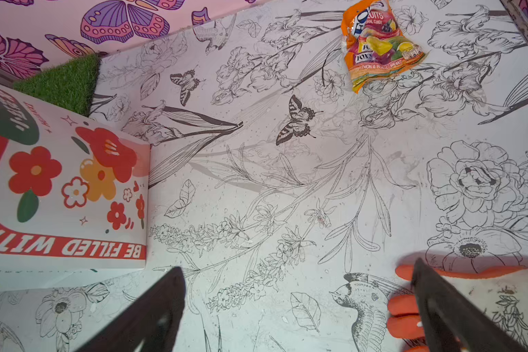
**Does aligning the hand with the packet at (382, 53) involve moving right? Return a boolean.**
true

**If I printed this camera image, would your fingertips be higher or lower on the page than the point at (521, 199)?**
lower

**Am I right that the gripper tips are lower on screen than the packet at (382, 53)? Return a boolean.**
true

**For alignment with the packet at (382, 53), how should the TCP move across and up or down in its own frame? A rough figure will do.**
0.13 m to the right; 0.05 m up

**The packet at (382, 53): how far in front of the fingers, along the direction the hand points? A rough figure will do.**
0.32 m

